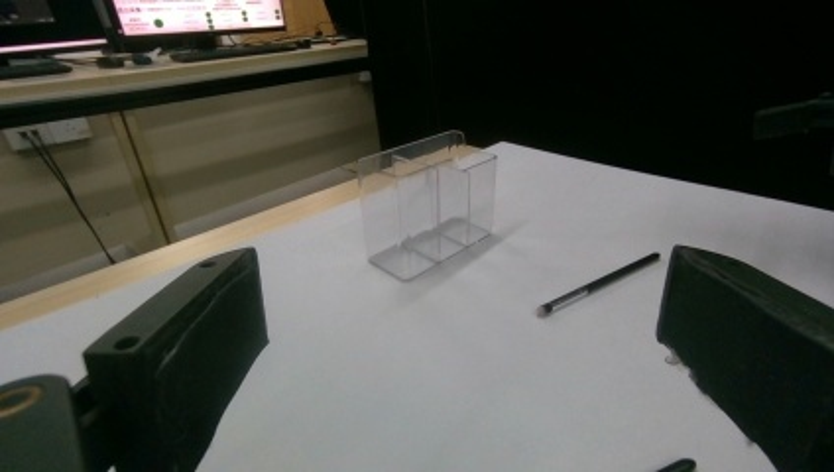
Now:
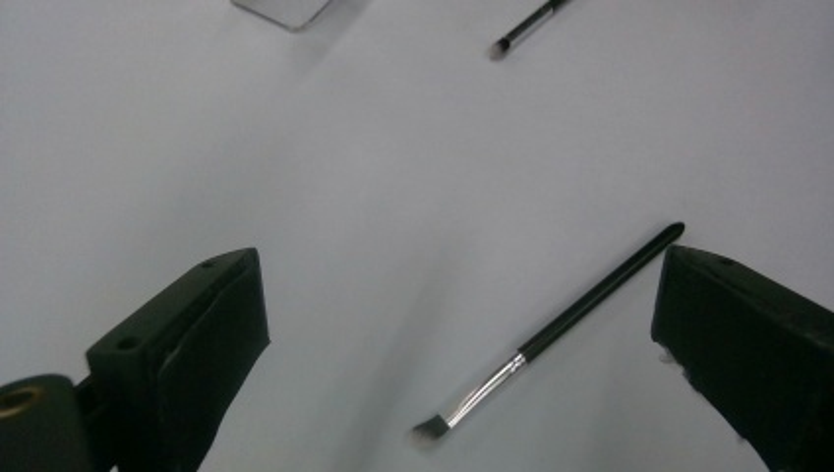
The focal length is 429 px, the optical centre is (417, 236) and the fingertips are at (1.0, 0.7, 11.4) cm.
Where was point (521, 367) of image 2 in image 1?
out of view
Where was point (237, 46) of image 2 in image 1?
[363, 284]
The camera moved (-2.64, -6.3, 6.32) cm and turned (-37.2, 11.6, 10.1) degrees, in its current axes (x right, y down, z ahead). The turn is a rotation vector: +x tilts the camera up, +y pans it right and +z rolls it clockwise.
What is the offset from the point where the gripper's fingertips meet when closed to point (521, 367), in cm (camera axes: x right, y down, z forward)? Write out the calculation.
Match in image 1: out of view, so can't triangulate
Depth ≈ 17.7 cm
Right of the camera = (x − centre x) × depth / focal length = (521 − 417) × 17.7 / 429 = 4.3 cm
Down from the camera = (y − centre y) × depth / focal length = (367 − 236) × 17.7 / 429 = 5.4 cm
Offset = (right, down, depth) − fingertips = (4.3, 5.4, 17.7) − (1.0, 0.7, 11.4) = (3.3, 4.7, 6.3) cm
If I closed now, would that point be between the fingertips? no
